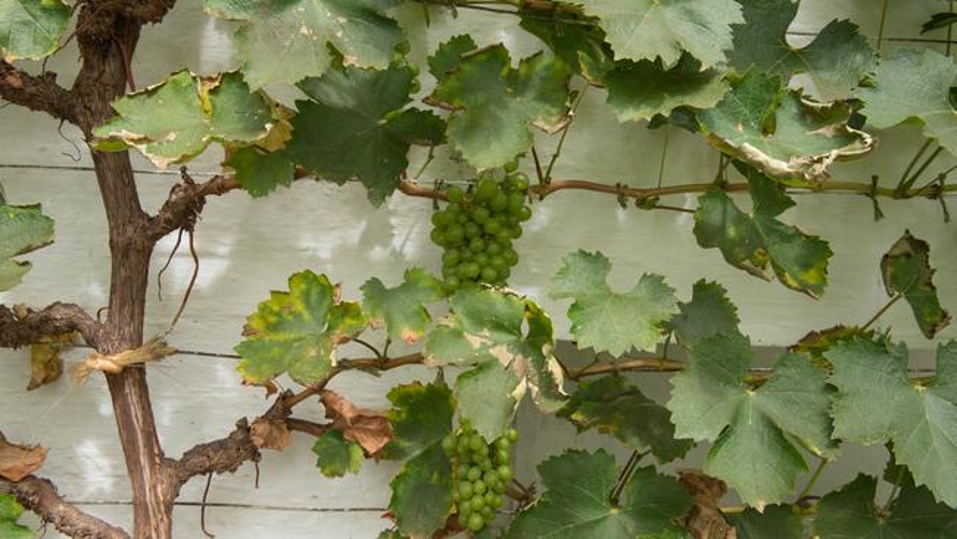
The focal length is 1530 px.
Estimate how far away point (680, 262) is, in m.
1.44
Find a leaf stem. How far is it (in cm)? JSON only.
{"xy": [563, 136], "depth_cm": 137.8}
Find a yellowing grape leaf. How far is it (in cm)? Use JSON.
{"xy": [186, 117], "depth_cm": 124.3}
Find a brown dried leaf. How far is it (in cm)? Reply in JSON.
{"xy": [357, 423], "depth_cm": 135.6}
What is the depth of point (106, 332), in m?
1.32
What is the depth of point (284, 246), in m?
1.40
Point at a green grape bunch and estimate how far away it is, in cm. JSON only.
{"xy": [482, 230], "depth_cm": 133.5}
